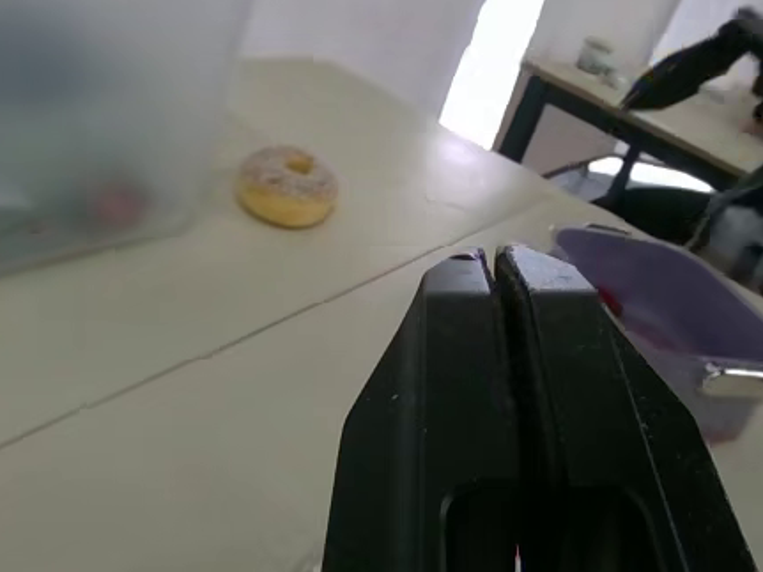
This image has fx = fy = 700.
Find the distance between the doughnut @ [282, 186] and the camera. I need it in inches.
19.7 inches

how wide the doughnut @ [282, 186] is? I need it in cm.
7.2 centimetres

